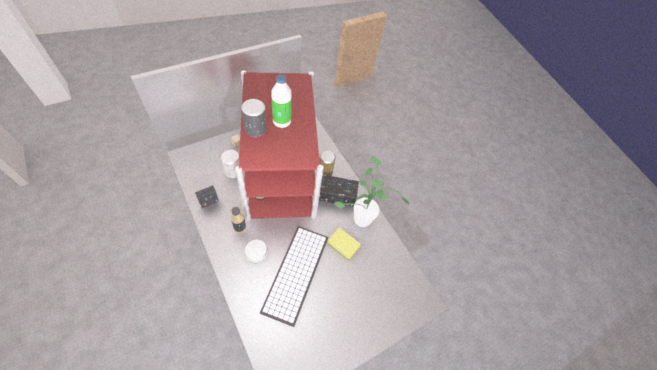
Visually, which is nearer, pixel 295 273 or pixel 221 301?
pixel 295 273

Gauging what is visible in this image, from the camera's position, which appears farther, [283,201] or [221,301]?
[221,301]

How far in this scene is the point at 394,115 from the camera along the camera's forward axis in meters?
2.781

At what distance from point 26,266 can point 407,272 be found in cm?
199.6

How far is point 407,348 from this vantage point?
1.863m

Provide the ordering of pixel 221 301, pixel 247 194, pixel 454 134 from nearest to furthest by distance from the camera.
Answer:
pixel 247 194, pixel 221 301, pixel 454 134

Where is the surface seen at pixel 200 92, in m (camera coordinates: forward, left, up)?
(1.551, 0.561, 0.404)

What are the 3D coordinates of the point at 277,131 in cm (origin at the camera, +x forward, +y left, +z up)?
(122.8, 17.8, 18.4)

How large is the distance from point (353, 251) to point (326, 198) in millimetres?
255

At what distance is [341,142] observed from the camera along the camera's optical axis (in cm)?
257.7

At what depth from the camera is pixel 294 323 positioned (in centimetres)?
121.0

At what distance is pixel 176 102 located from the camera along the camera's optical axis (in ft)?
5.010

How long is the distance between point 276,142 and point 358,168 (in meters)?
1.326

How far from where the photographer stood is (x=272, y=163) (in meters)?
1.153

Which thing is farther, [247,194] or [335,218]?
[335,218]

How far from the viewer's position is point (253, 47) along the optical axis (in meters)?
1.519

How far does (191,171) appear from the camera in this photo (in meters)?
1.513

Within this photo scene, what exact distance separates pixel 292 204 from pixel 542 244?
1.765 m

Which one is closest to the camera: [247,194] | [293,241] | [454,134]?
[247,194]

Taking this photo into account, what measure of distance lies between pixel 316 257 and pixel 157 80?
0.936 metres

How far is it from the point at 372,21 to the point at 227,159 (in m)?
1.675

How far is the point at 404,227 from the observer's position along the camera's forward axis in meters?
2.251

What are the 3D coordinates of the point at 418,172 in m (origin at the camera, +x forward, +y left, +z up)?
(2.501, -0.632, 0.088)
